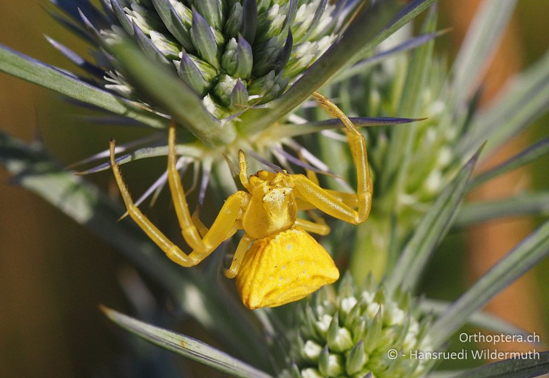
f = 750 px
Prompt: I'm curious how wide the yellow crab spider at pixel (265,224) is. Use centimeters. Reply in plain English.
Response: Best guess: 1.5 centimeters.

